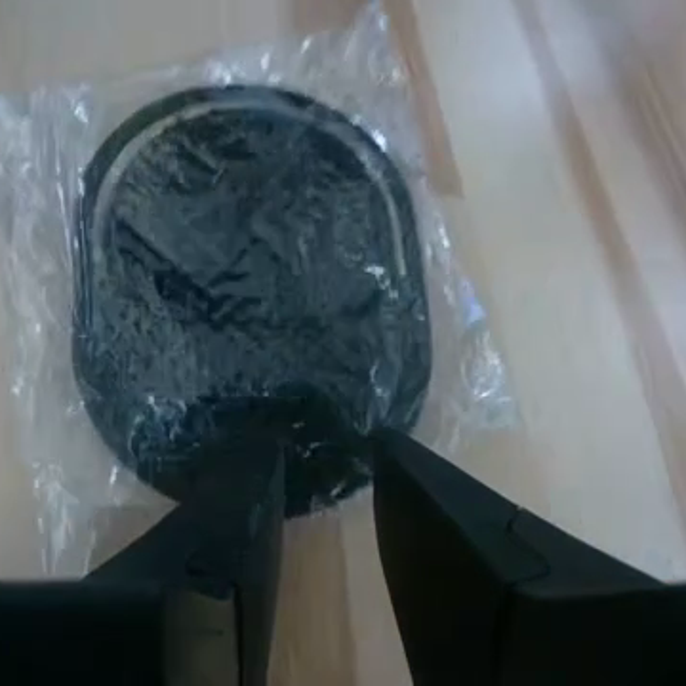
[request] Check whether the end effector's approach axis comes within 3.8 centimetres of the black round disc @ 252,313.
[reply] yes
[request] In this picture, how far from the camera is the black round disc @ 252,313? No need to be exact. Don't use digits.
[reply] thirteen centimetres
